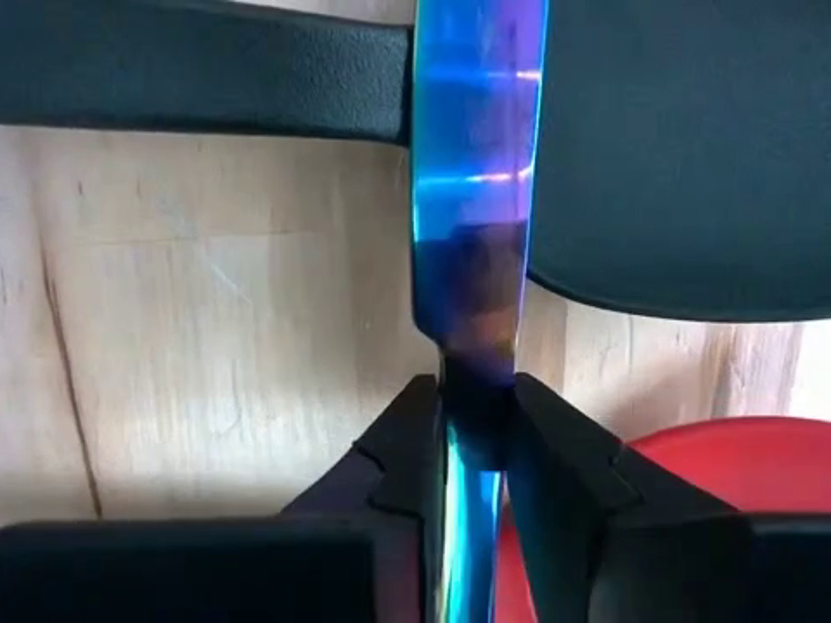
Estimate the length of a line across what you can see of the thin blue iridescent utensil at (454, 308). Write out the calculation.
Physical size ≈ 1.7 cm
Opposite edges: (414, 307), (520, 312)
Size in the image = sqrt((520 - 414)^2 + (312 - 307)^2) = 106 px
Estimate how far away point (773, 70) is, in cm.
9.8
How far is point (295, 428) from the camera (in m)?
0.110
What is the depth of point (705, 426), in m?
0.115
